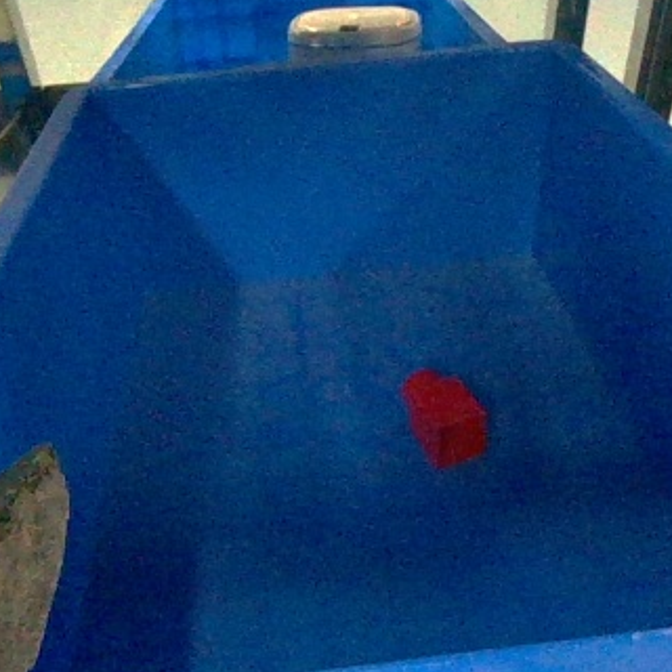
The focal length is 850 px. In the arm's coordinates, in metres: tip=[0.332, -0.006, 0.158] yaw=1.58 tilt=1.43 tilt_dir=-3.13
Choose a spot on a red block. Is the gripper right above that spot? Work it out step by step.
Red block: pixel (448, 416)
Going straight down, the gripper lands: below the picture
Error right in the picture: about 0.032 m
Error up in the picture: about 0.264 m
Picture right, in the arm's axes = (cos(yaw), sin(yaw)) = (cos(1.58), sin(1.58)) = (-0.009, 1.000)
Picture up, in the arm's axes = (-sin(yaw), cos(yaw)) = (-1.000, -0.009)
Move = error right * picture right + error up * picture up = 0.032 * (-0.009, 1.000) + 0.264 * (-1.000, -0.009) = (-0.264, 0.030) m
Target = tip + move = (0.332, -0.006) + (-0.264, 0.030) = (0.068, 0.024) m
Length of the move = sqrt((-0.264)^2 + 0.030^2) = 0.266 m
Lined up (within 0.02 m)? 0.266 >= 0.02, so no
